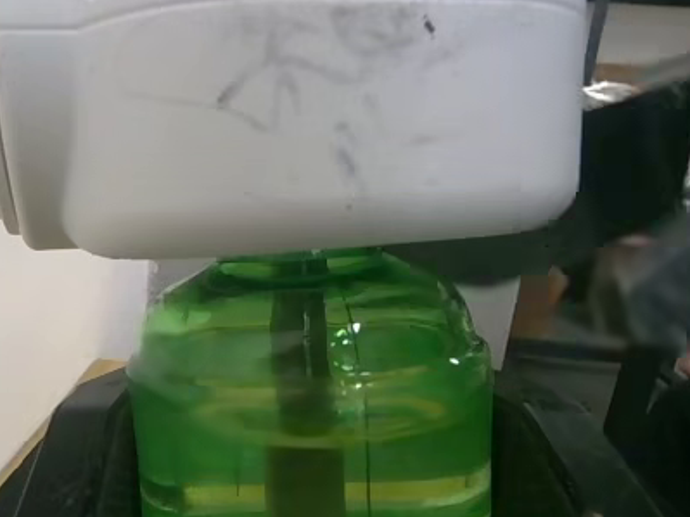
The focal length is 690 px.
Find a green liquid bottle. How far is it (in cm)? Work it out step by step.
Position in the image: (308, 436)
Endpoints: (136, 448), (490, 427)
Span in pixels = sqrt((490 - 136)^2 + (448 - 427)^2) = 355 px
Actual span: about 3.8 cm
Depth = focal length * actual span / span in pixels = 690 * 3.8 / 355 = 7.4 cm
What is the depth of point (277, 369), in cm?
7.0
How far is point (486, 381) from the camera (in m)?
0.075
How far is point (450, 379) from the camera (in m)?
0.071
